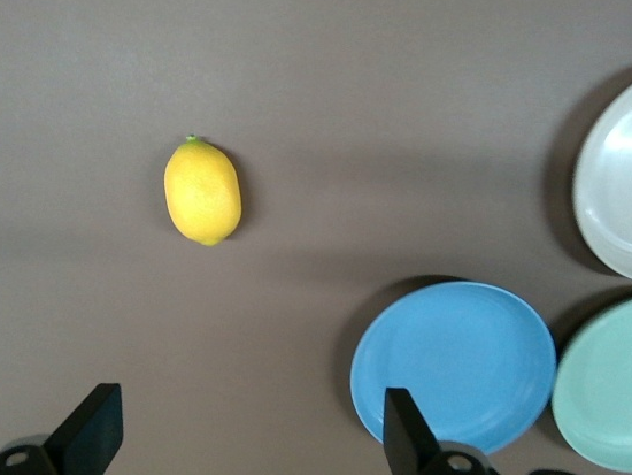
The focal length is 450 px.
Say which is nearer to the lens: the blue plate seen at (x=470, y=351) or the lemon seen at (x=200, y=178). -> the lemon
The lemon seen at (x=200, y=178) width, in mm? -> 58 mm
